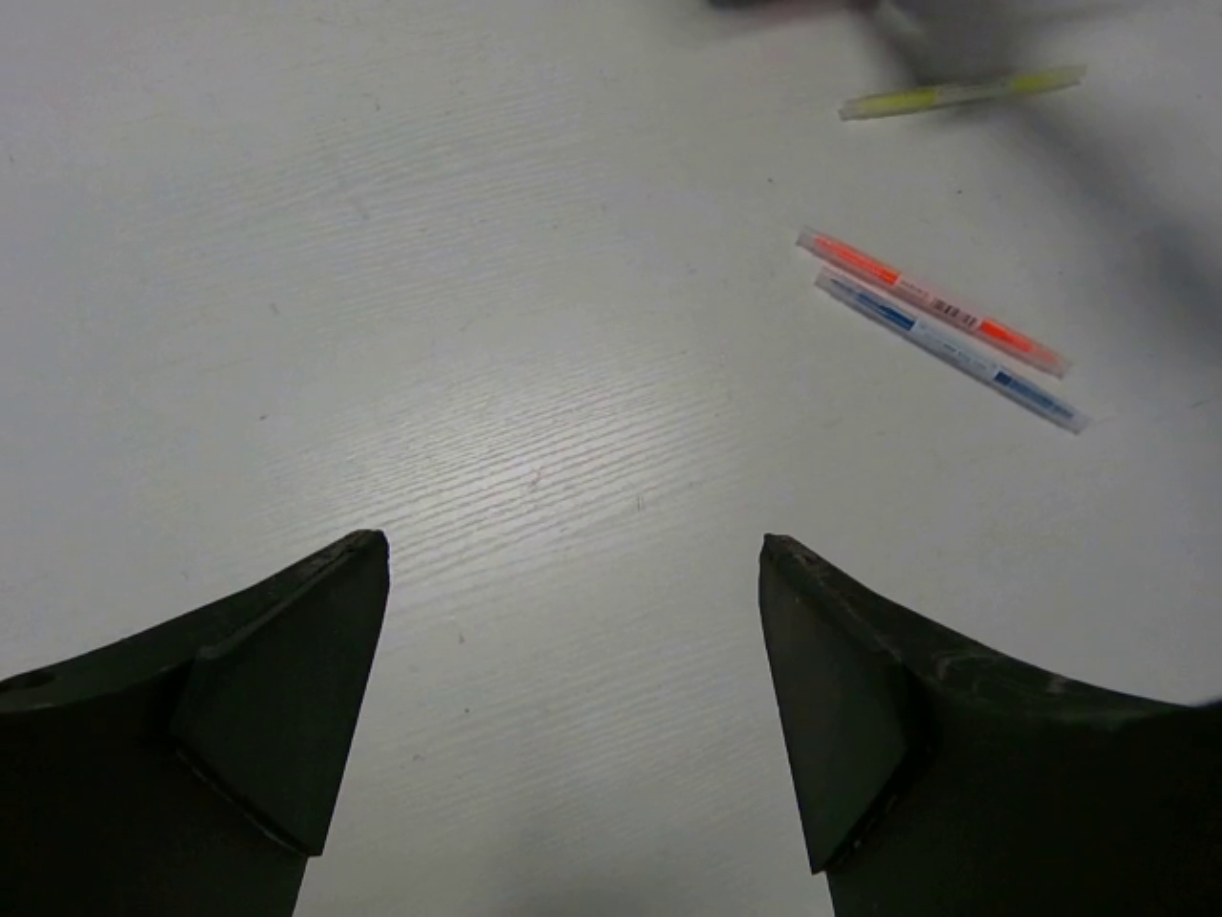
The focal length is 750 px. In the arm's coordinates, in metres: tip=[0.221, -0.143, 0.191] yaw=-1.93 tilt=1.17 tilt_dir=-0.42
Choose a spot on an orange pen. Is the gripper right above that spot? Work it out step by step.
Orange pen: at (944, 306)
Where the gripper would land: (525, 621)
Offset right in the image ≈ 0.206 m
Offset up in the image ≈ 0.159 m
Image right, in the arm's axes = (cos(yaw), sin(yaw)) = (cos(-1.93), sin(-1.93)) = (-0.352, -0.936)
Image up, in the arm's axes = (-sin(yaw), cos(yaw)) = (0.936, -0.352)
Move = offset right × image right + offset up × image up = 0.206 × (-0.352, -0.936) + 0.159 × (0.936, -0.352) = (0.076, -0.249) m
New position = tip + move = (0.221, -0.143) + (0.076, -0.249) = (0.297, -0.392) m
Distance to move = √(0.076² + (-0.249)²) = 0.260 m
Lined up (within 0.02 m)? 0.260 ≥ 0.02, so no
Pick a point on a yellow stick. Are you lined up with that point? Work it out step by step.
Yellow stick: at (965, 90)
Where the gripper would land: (525, 621)
Offset right in the image ≈ 0.239 m
Offset up in the image ≈ 0.297 m
Image right, in the arm's axes = (cos(yaw), sin(yaw)) = (cos(-1.93), sin(-1.93)) = (-0.352, -0.936)
Image up, in the arm's axes = (-sin(yaw), cos(yaw)) = (0.936, -0.352)
Move = offset right × image right + offset up × image up = 0.239 × (-0.352, -0.936) + 0.297 × (0.936, -0.352) = (0.194, -0.328) m
New position = tip + move = (0.221, -0.143) + (0.194, -0.328) = (0.415, -0.471) m
Distance to move = √(0.194² + (-0.328)²) = 0.381 m
Lined up (within 0.02 m)? 0.381 ≥ 0.02, so no
